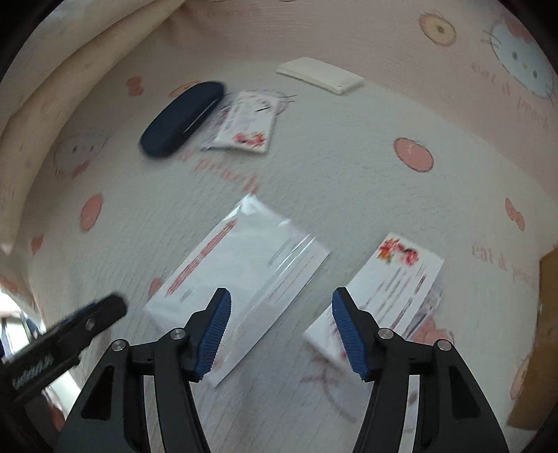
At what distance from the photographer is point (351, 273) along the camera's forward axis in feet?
0.521

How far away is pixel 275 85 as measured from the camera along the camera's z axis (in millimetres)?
278

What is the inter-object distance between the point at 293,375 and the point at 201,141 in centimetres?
26.0

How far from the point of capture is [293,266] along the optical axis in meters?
0.164

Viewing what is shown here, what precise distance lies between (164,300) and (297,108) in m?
0.266

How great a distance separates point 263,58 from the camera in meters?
0.328

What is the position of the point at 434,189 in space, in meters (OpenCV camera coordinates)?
(0.166, -0.049, 0.185)

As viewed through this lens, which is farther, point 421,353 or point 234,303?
point 234,303

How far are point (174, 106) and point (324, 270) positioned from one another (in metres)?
0.275

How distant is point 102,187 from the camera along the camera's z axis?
21.9 cm

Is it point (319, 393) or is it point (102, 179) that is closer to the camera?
point (319, 393)

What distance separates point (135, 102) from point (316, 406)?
0.554m

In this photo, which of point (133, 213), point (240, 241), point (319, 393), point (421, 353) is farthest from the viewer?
point (133, 213)

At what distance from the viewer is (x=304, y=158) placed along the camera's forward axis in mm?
209

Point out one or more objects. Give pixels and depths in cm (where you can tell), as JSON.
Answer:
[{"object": "case", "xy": [183, 118], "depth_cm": 21.8}, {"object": "envelope", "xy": [244, 275], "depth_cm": 16.3}, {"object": "flowered leaflet", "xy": [394, 293], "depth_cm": 13.1}, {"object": "brown cardboard box", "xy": [548, 314]}, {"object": "white box", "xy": [321, 80], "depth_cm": 26.3}]

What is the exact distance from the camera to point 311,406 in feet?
0.387

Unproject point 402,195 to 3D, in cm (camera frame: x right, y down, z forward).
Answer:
(11.9, -3.9, 18.4)

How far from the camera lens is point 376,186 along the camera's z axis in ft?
0.622
